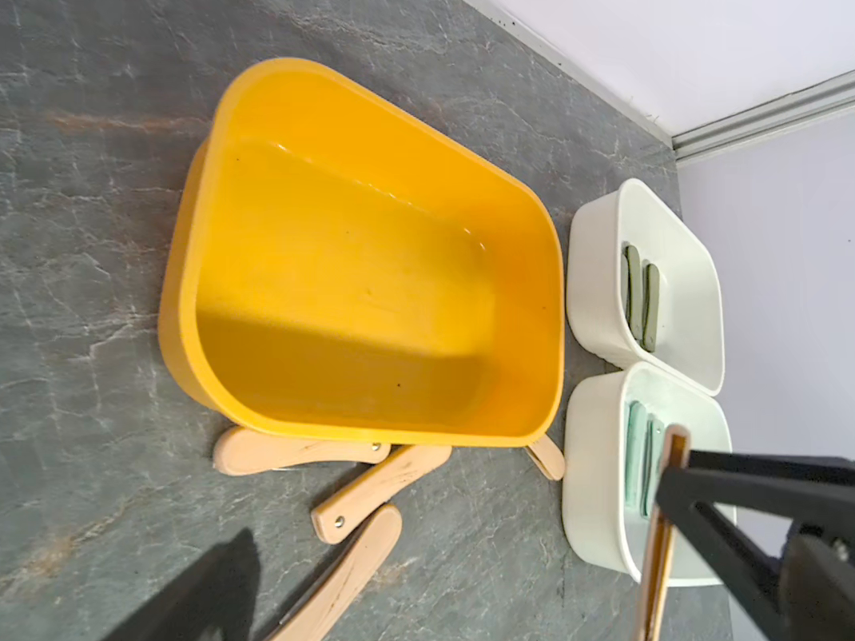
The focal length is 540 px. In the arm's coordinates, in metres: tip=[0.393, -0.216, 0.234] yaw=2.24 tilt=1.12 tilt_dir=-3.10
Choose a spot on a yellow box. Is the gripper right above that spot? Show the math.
Yellow box: at (365, 289)
Going straight down, the gripper lands at: (108, 519)
Error right in the picture ≈ 0.111 m
Error up in the picture ≈ 0.118 m
Picture right, in the arm's axes = (cos(yaw), sin(yaw)) = (cos(2.24), sin(2.24)) = (-0.620, 0.784)
Picture up, in the arm's axes = (-sin(yaw), cos(yaw)) = (-0.784, -0.620)
Move = error right × picture right + error up × picture up = 0.111 × (-0.620, 0.784) + 0.118 × (-0.784, -0.620) = (-0.161, 0.014) m
New position = tip + move = (0.393, -0.216) + (-0.161, 0.014) = (0.232, -0.202) m
Distance to move = √((-0.161)² + 0.014²) = 0.162 m
Lined up (within 0.02 m)? 0.162 ≥ 0.02, so no
